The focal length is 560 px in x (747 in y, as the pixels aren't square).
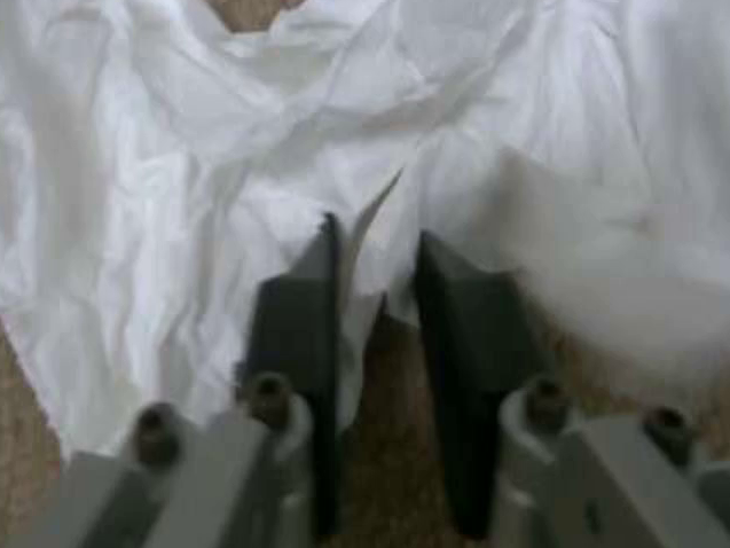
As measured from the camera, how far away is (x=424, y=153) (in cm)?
12.7

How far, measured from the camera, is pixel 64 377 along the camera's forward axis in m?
0.117

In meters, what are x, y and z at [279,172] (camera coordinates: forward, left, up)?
(0.128, 0.020, 0.017)

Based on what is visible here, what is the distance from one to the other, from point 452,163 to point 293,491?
0.227 feet

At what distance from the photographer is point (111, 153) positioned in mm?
130

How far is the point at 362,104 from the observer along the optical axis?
12.9 centimetres

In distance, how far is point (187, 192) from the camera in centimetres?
12.6

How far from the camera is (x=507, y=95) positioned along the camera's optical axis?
0.131 metres

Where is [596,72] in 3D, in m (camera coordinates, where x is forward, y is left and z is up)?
(0.132, -0.053, 0.035)

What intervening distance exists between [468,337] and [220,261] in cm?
5.8

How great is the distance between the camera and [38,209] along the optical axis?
124mm

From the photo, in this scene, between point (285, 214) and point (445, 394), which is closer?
point (445, 394)

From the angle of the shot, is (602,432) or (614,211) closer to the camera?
(602,432)

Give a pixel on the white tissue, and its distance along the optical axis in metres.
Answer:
(163,184), 0.127 metres

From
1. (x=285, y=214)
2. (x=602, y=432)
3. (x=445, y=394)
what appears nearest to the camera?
(x=602, y=432)

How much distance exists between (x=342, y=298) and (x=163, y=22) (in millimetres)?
70

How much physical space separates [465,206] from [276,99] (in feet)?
0.160

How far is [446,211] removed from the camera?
125 mm
